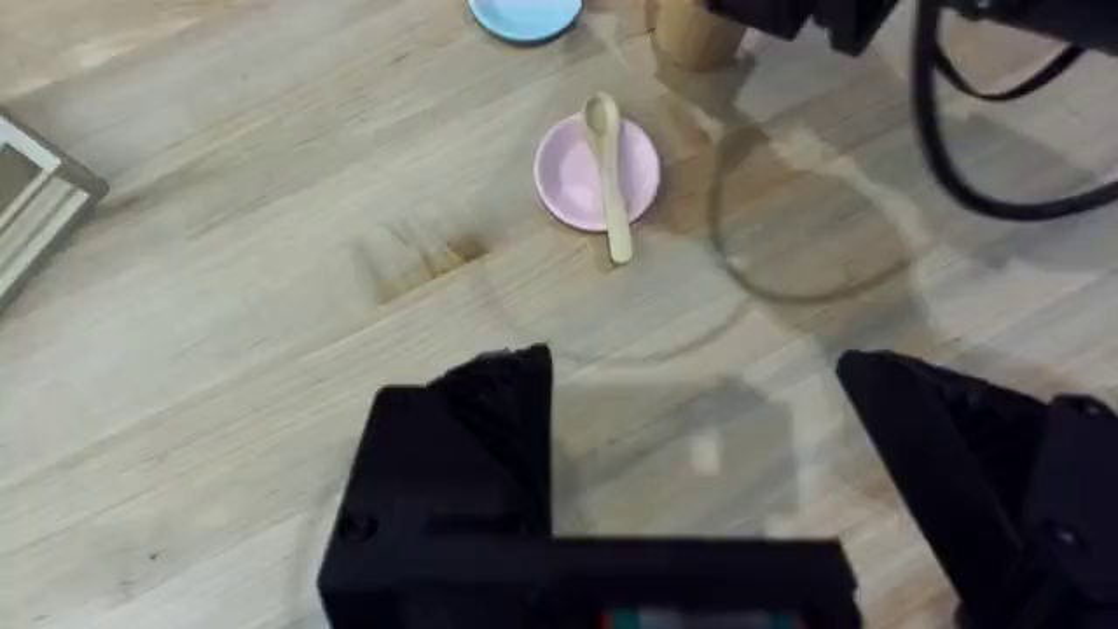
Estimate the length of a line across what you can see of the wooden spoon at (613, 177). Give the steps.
True size ≈ 11.1 cm
Edges: (596, 91), (630, 259)
Size in pixels = √((630 − 596)² + (259 − 91)²) = 171 px
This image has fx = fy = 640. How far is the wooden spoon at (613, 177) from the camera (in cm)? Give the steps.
Depth = focal length × true size / size in pixels = 640 × 11.1 / 171 = 41.5 cm
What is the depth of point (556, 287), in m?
0.399
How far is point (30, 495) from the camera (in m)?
0.370
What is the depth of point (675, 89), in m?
0.424
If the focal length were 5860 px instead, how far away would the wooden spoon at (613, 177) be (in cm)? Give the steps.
Depth = focal length × true size / size in pixels = 5860 × 11.1 / 171 = 380.4 cm
